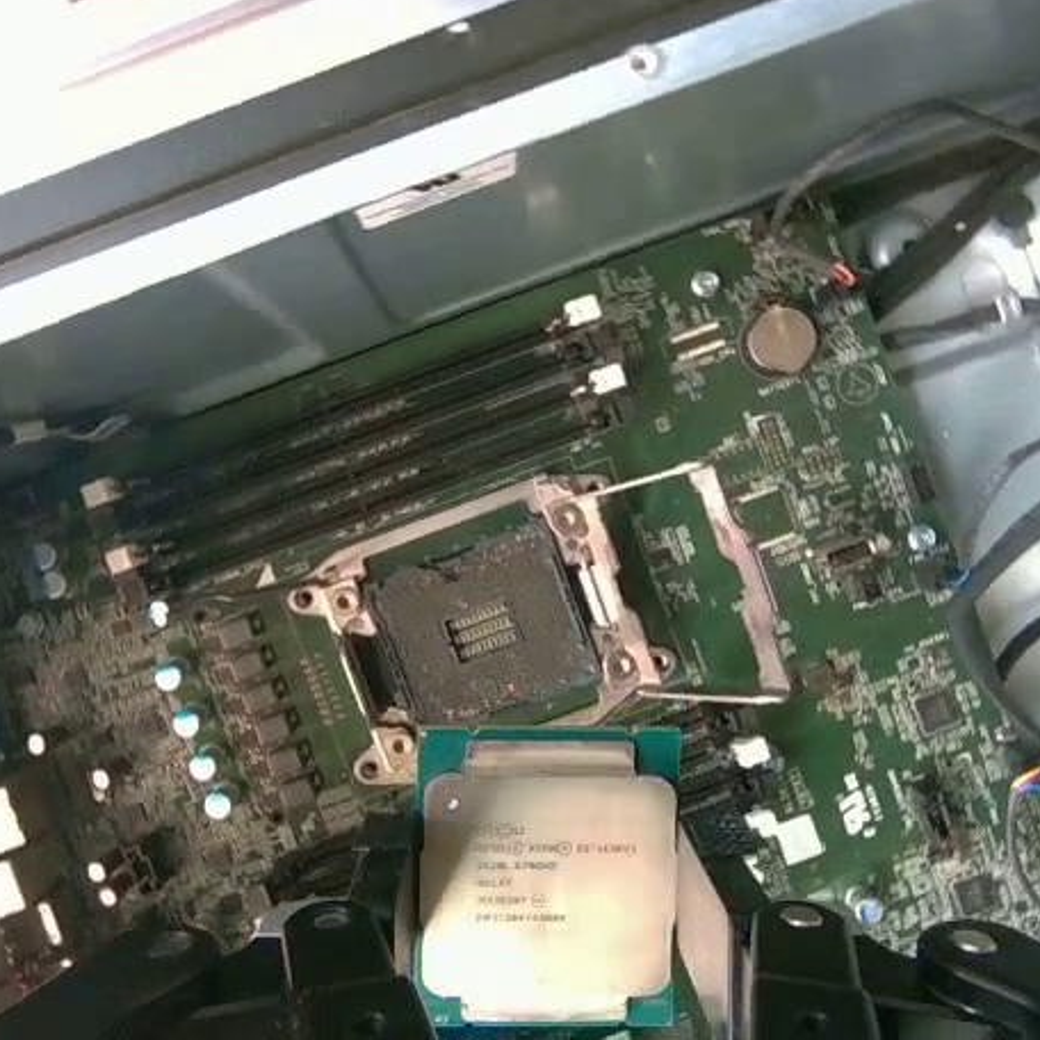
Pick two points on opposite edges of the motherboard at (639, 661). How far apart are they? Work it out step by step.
Real size ≈ 28.8 cm
Endpoints: (67, 848), (954, 560)
Apparent size = √((954 − 67)² + (848 − 560)²) = 933 px
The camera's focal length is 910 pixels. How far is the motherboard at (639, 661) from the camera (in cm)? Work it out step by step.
Depth = focal length × real size ÷ apparent size = 910 × 28.8 ÷ 933 = 28.1 cm
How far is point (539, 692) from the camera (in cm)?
27.3
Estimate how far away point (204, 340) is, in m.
0.214
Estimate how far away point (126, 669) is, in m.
0.277
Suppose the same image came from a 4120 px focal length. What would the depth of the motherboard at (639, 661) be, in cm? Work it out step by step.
Depth = focal length × real size ÷ apparent size = 4120 × 28.8 ÷ 933 = 127.2 cm
